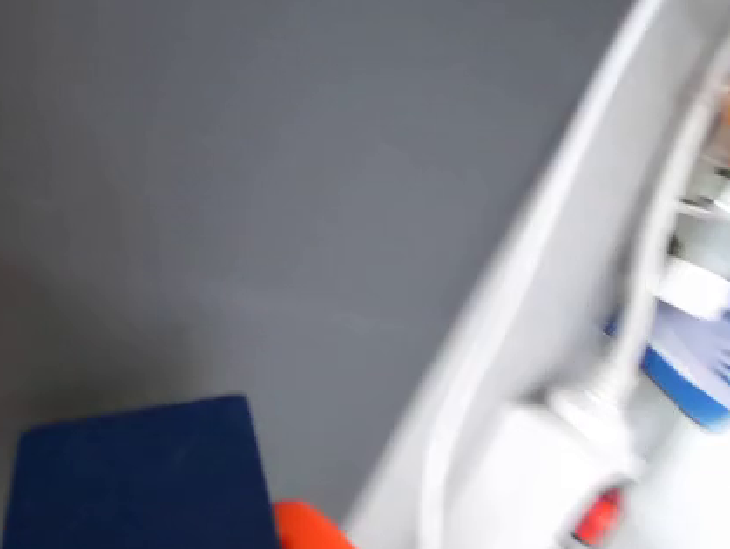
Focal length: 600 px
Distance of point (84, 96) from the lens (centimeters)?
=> Roughly 11.7 centimeters
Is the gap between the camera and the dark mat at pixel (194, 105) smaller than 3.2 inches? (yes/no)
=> No
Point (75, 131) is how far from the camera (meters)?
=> Roughly 0.119 meters
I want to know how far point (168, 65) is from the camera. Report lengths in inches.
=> Roughly 4.9 inches
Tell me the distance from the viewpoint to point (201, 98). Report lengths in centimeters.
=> Roughly 13.2 centimeters
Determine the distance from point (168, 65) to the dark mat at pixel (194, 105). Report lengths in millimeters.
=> Roughly 10 millimeters
